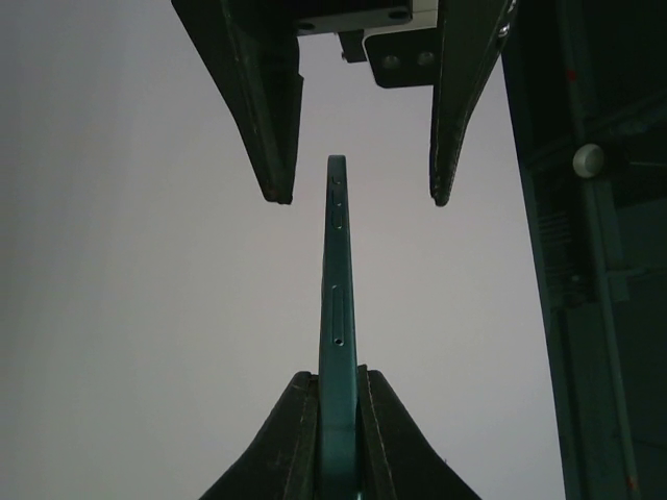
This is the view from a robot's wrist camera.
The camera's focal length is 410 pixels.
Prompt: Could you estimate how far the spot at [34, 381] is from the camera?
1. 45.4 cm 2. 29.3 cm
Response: 1

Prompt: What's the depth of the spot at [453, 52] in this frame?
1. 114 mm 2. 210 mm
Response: 1

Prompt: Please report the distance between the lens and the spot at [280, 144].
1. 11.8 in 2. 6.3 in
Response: 2

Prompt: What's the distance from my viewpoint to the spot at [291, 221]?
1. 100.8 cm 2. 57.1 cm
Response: 2

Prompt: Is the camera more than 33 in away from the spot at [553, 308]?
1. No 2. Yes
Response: 2

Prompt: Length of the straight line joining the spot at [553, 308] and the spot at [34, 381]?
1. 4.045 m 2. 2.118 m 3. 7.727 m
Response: 2

